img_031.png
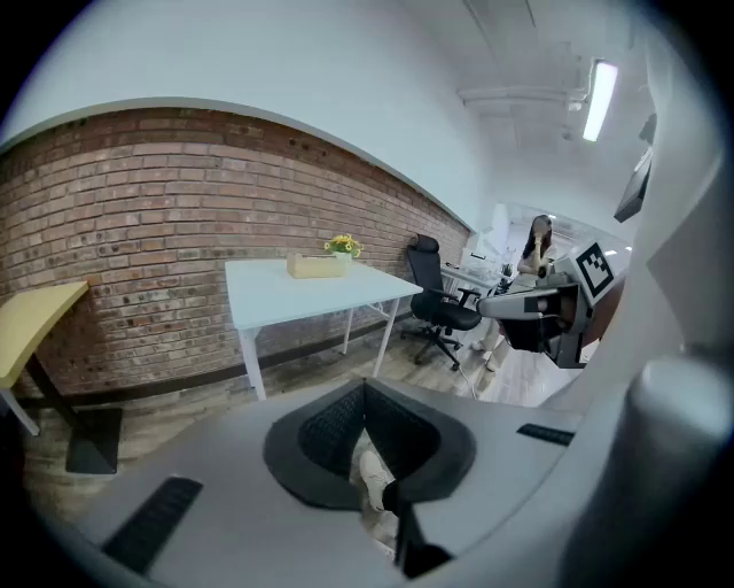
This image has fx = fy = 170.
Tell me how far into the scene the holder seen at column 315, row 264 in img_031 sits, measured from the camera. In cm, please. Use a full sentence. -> The holder seen at column 315, row 264 in img_031 sits about 66.9 centimeters away.
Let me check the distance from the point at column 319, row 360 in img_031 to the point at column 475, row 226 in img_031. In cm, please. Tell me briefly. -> It comes to 300.3 centimeters.
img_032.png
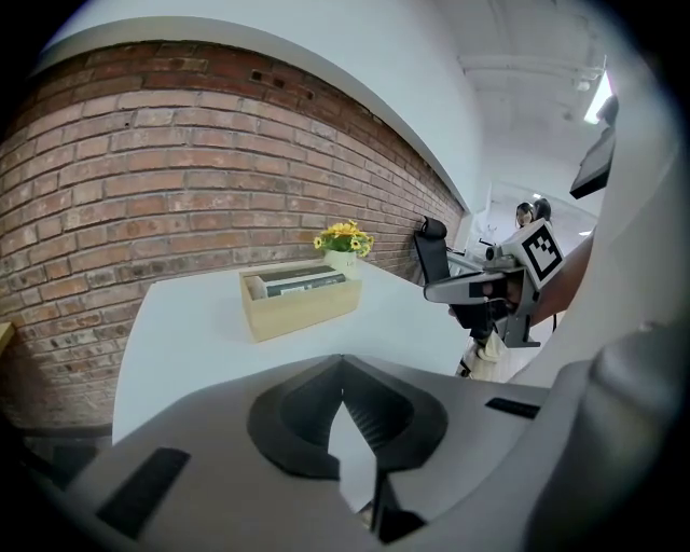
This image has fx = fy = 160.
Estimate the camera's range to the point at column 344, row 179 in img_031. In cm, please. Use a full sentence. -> The point at column 344, row 179 in img_031 sits about 95.2 centimeters away.
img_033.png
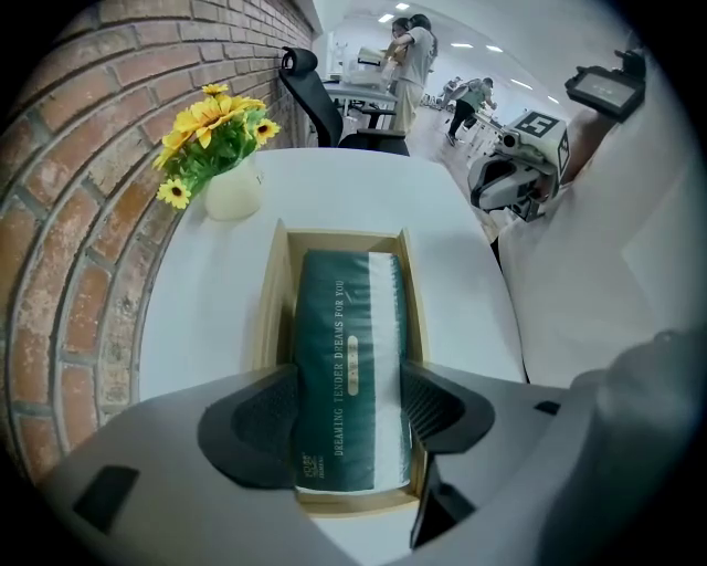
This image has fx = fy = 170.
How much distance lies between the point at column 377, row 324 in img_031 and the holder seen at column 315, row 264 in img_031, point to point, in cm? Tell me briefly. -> roughly 126.5 centimeters
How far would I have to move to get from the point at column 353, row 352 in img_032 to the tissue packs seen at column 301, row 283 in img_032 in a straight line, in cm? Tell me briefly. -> They're about 15.0 centimeters apart.
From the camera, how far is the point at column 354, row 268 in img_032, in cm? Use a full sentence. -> The camera is 61.8 centimeters from the point at column 354, row 268 in img_032.
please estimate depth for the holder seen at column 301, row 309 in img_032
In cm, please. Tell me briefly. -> Estimated at 27.0 centimeters.
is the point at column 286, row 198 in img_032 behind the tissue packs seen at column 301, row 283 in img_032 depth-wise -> yep
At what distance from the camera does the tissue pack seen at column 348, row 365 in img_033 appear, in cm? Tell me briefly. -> It's about 8.8 centimeters away.
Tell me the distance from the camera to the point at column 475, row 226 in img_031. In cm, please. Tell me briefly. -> 249.9 centimeters from the camera.
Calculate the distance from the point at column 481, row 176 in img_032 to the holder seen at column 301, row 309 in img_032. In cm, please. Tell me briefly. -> 349.2 centimeters
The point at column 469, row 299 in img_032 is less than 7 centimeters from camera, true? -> nope
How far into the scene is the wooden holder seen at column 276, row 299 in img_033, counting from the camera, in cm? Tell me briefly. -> Depth: 12.8 centimeters.
